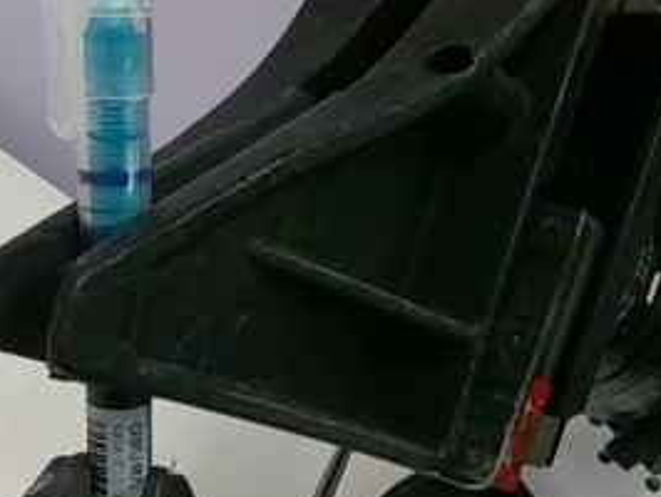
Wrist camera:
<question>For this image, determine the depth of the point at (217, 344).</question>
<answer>Approx. 5.4 inches.</answer>
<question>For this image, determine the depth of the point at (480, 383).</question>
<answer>Approx. 6.6 inches.</answer>
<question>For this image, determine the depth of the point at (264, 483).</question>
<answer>Approx. 22.8 inches.</answer>
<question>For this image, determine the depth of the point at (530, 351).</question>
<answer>Approx. 6.6 inches.</answer>
